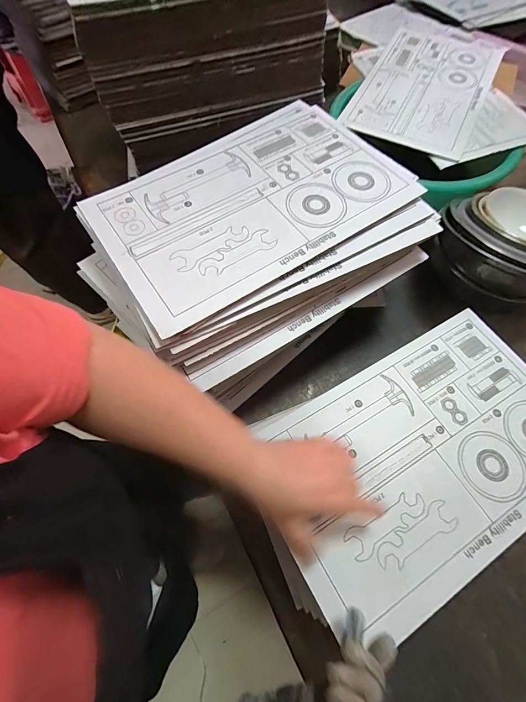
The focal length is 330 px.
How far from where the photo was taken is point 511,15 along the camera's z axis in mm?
935

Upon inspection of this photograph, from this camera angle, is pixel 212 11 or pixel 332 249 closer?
pixel 332 249

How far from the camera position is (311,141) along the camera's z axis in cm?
45.6

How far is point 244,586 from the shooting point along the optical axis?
1044 mm

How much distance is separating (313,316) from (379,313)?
18.6 cm

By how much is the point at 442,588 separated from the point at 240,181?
50.1 centimetres

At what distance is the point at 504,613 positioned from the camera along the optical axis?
39.7 centimetres

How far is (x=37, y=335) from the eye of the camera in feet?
0.701

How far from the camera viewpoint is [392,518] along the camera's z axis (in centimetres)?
34.3

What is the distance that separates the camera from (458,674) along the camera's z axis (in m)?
0.375

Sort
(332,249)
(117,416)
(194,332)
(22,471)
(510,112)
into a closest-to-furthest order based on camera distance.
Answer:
(22,471) < (117,416) < (194,332) < (332,249) < (510,112)

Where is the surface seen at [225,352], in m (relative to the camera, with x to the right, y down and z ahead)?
(-0.043, 0.002, 0.374)

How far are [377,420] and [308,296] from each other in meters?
0.169

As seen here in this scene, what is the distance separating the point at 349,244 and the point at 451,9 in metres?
1.122

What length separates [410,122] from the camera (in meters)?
0.608

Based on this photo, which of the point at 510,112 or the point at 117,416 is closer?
the point at 117,416

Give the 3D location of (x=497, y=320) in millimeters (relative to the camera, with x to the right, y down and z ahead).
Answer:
(402, -53, 559)

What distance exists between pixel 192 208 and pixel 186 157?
0.314ft

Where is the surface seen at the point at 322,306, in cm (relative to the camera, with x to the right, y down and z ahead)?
(7.4, -5.6, 40.8)

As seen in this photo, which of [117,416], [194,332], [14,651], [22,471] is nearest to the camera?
[14,651]

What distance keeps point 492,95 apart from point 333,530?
33.23 inches

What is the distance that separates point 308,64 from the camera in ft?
1.823
